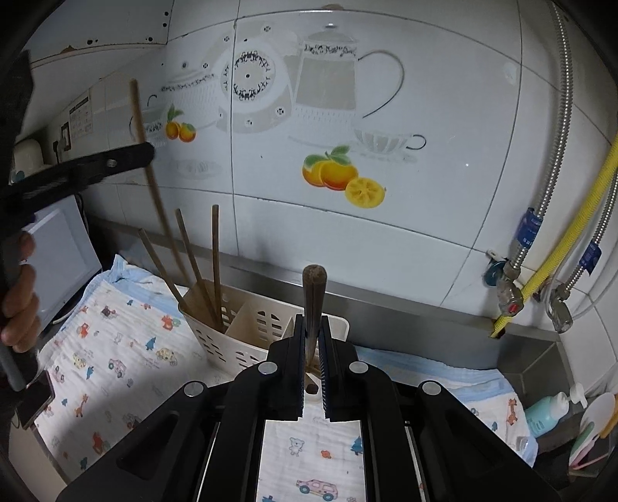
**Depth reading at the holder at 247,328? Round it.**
30 cm

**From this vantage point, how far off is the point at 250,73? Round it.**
21 cm

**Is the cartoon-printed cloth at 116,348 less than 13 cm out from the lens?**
no

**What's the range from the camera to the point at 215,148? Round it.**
28 cm

